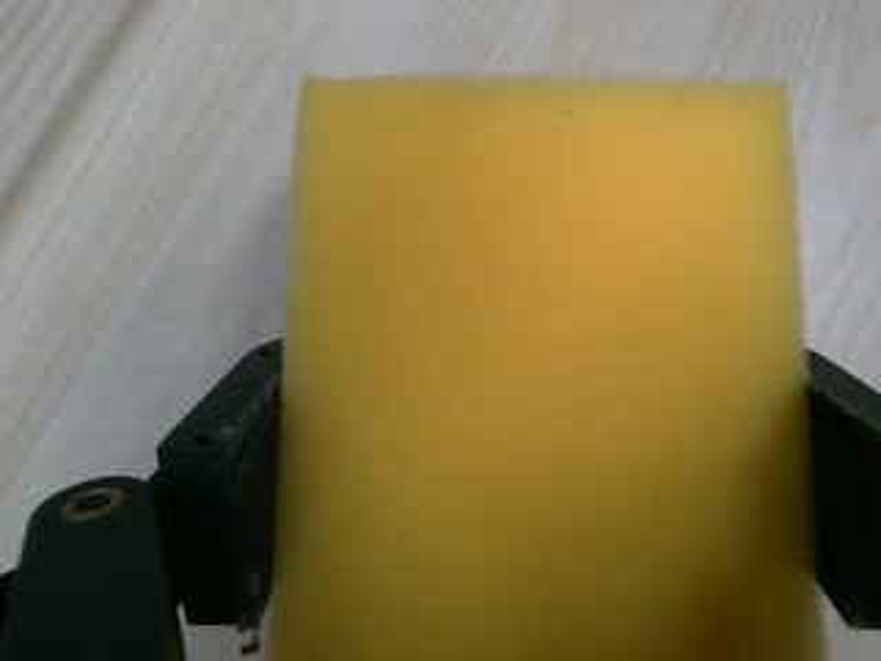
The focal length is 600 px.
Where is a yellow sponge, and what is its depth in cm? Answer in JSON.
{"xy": [543, 494], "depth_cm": 7.2}
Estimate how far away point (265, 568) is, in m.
0.074
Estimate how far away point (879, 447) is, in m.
0.067
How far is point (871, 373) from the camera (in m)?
0.121
